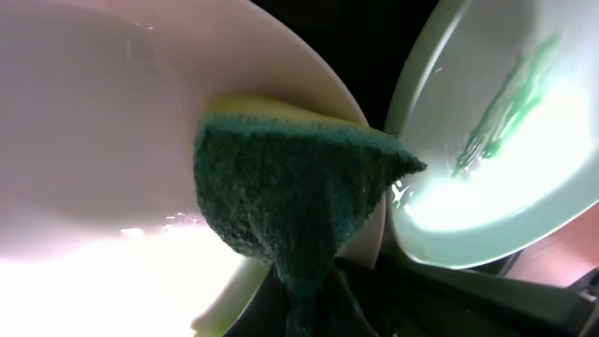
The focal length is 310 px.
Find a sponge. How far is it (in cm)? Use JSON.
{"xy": [296, 168], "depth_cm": 7.1}
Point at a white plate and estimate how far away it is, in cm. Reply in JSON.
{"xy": [115, 65], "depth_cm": 7.3}
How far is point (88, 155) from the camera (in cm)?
8.3
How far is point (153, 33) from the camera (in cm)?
7.0
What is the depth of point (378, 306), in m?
0.099
